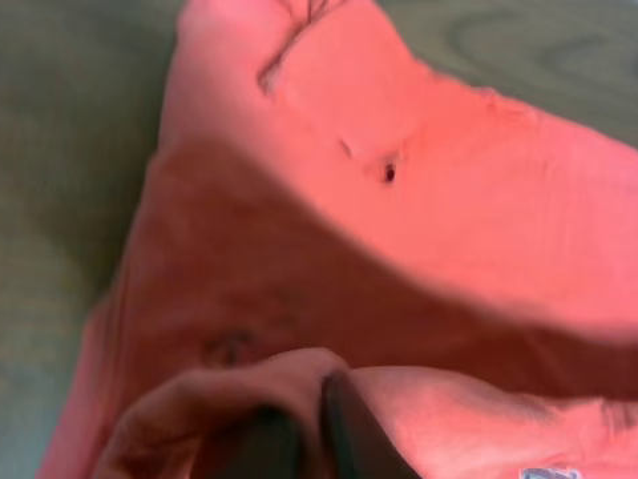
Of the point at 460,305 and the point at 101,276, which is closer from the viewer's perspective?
the point at 101,276

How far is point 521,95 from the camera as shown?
38.0cm

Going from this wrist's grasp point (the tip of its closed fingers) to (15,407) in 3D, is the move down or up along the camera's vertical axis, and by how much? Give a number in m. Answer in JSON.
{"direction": "down", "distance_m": 0.047}

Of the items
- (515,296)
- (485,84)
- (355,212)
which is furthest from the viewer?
(485,84)

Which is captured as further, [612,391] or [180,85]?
[612,391]

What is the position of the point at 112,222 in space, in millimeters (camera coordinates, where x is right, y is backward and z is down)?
(-114, -236, -9)

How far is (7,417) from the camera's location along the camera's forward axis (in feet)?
0.664

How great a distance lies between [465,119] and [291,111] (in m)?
0.148

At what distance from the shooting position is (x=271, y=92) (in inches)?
11.05

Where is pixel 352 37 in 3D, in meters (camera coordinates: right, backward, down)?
(0.025, -0.316, -0.148)

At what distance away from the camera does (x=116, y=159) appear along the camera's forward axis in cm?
24.4

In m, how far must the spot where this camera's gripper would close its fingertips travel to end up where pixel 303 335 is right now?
0.163

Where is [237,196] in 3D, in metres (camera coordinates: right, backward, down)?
(-0.049, -0.259, -0.026)

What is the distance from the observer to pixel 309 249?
0.270 meters

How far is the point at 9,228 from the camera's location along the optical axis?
21.7 cm

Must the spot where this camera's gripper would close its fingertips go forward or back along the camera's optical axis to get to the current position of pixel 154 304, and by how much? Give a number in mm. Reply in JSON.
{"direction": "forward", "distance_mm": 133}

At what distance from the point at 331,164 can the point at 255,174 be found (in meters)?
0.054

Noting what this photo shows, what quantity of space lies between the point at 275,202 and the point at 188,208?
5.3 cm

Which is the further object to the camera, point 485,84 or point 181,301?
point 485,84

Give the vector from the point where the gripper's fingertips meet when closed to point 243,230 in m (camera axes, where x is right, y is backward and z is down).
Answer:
(-0.043, -0.161, -0.039)

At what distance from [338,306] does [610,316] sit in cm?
24.9

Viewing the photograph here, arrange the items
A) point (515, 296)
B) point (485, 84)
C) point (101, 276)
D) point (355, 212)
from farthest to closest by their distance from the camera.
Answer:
point (485, 84) > point (515, 296) > point (355, 212) > point (101, 276)

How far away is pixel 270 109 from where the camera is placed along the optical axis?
278 mm

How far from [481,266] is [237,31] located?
23.6 centimetres

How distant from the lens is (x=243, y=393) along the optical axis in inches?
3.04

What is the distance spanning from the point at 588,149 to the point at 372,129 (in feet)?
0.733

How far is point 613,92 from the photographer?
0.432 m
